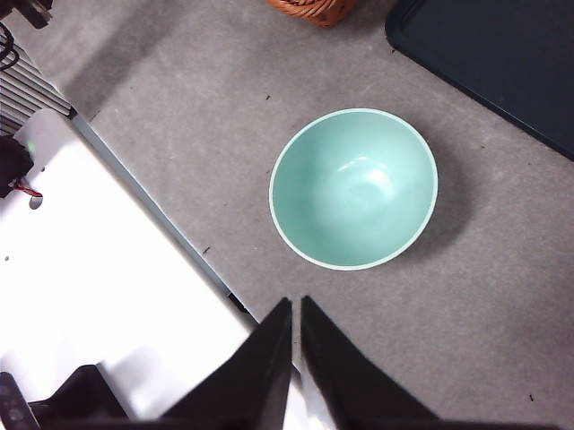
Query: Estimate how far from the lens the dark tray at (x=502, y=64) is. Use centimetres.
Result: 32.4 cm.
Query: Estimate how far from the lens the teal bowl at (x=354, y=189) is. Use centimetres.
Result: 34.0 cm.
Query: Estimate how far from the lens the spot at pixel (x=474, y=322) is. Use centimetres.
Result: 28.8 cm.
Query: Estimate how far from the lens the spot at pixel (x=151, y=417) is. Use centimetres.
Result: 34.7 cm.
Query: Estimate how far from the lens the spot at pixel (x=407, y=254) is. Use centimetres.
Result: 31.6 cm.
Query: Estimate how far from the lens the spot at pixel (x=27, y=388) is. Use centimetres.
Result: 39.6 cm.
